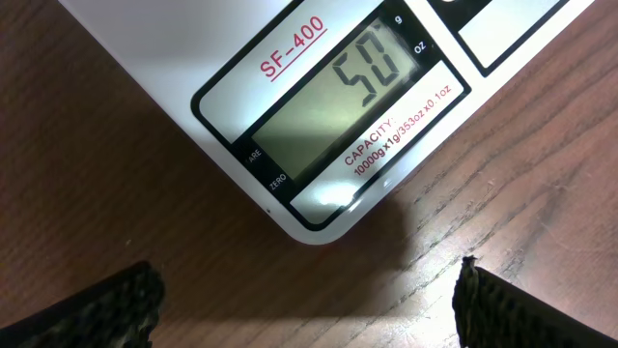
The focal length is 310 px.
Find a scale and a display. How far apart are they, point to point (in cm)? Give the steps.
Scale: at (319, 90), depth ≈ 9.4 cm
Display: at (374, 66), depth ≈ 9.5 cm
Difference in the image plane ≈ 1.8 cm
Depth difference = 9.5 - 9.4 = 0.1 cm
Straight-line distance = sqrt(difference in the image plane^2 + depth difference^2) = sqrt(1.8^2 + 0.1^2) = 1.8 cm
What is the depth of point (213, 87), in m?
0.090
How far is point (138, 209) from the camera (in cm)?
11.4
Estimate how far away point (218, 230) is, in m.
0.115
